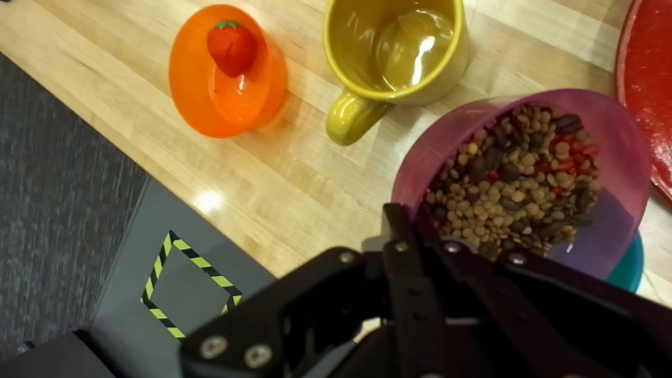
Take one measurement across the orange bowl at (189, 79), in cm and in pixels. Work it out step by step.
Physical span ≈ 11.8 cm
Opposite edges: (170, 86), (282, 53)
Apparent span = √((282 − 170)² + (86 − 53)²) = 117 px
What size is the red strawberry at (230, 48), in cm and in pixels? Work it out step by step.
Physical span ≈ 4.4 cm
Opposite edges: (215, 63), (249, 30)
Apparent span = √((249 − 215)² + (63 − 30)²) = 47 px
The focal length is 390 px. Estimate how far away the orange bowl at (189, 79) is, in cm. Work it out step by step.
Depth = focal length × physical span / apparent span = 390 × 11.8 / 117 = 39.3 cm
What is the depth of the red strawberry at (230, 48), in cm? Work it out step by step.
Depth = focal length × physical span / apparent span = 390 × 4.4 / 47 = 36.5 cm
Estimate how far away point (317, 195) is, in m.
0.382
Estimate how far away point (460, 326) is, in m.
0.094
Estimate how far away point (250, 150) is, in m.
0.408
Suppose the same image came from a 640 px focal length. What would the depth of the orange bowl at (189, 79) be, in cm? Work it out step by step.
Depth = focal length × physical span / apparent span = 640 × 11.8 / 117 = 64.5 cm
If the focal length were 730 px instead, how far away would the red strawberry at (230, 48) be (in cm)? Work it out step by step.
Depth = focal length × physical span / apparent span = 730 × 4.4 / 47 = 68.3 cm
